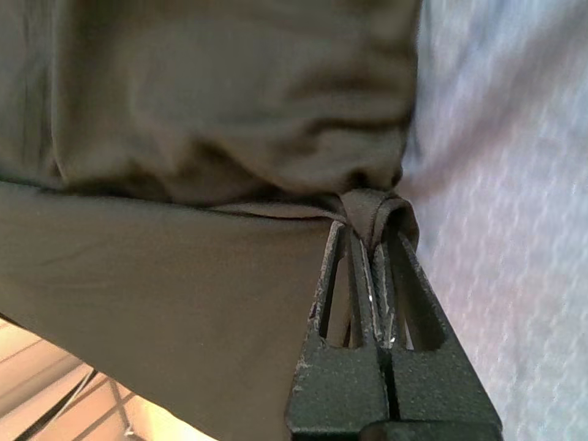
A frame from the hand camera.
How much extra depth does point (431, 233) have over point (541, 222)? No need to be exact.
Close to 2 centimetres.
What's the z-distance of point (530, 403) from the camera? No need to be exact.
Depth: 14 centimetres.
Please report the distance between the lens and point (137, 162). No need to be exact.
About 20 centimetres from the camera.
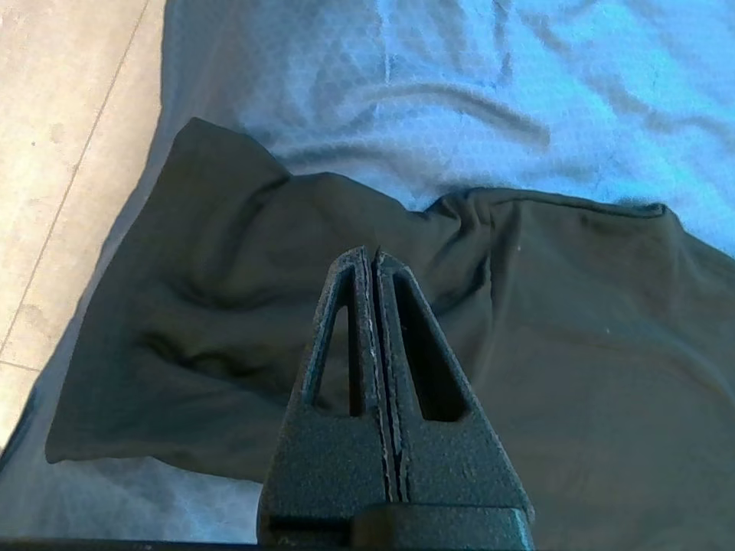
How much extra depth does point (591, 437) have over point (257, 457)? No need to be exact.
Close to 14 centimetres.
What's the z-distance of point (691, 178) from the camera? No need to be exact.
Depth: 38 centimetres.
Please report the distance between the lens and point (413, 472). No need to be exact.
About 7 centimetres from the camera.
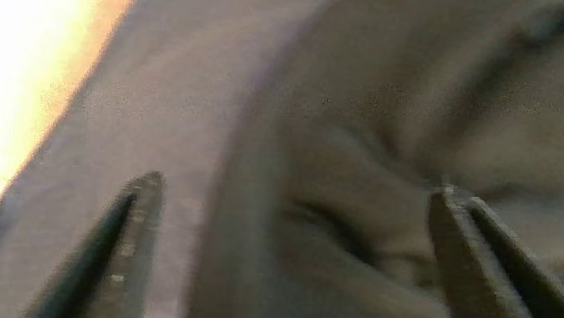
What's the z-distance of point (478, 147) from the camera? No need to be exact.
Depth: 15 centimetres.
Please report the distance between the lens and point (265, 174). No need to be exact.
About 15 centimetres from the camera.
